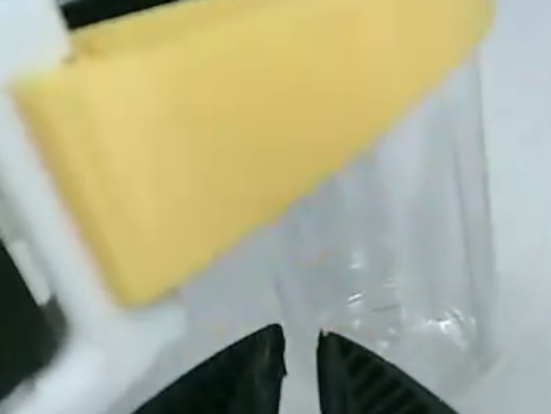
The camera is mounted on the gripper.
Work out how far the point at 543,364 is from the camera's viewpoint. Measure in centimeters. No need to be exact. 22
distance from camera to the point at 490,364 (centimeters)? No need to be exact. 22
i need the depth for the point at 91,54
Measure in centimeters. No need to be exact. 7
